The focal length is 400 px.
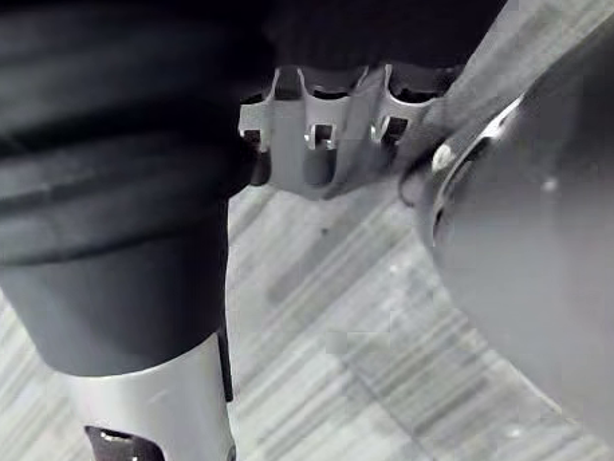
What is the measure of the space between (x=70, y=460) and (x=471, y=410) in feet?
2.375

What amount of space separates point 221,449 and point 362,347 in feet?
1.766

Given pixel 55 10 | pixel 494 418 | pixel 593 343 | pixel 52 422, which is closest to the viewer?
pixel 55 10

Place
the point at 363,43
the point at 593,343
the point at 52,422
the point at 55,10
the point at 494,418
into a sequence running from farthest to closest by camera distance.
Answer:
the point at 52,422 → the point at 494,418 → the point at 593,343 → the point at 363,43 → the point at 55,10

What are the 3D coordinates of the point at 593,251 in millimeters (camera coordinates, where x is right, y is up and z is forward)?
(71, -6, 113)

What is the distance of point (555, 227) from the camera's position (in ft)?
0.404

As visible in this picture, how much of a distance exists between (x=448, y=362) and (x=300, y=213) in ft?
0.929

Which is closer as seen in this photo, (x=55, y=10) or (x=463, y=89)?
(x=55, y=10)

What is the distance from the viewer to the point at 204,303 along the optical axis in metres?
0.059

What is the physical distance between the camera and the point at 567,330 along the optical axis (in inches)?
4.87

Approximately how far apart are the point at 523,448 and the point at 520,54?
18.98 inches

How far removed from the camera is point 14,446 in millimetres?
757

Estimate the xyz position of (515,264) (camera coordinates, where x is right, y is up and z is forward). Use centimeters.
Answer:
(6.5, -1.1, 14.0)

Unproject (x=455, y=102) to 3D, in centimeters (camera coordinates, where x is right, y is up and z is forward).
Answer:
(18.3, 16.0, 56.0)

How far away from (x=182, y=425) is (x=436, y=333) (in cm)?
54.5

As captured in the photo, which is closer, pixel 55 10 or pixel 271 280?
pixel 55 10

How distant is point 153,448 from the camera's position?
5.9 cm

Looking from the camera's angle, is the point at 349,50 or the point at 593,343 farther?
the point at 593,343

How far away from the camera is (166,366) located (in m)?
0.057

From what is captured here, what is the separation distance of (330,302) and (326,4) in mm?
547

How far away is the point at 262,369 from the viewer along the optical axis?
0.623 m

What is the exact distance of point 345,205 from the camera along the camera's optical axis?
23.23 inches

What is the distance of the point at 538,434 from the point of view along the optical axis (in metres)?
0.531
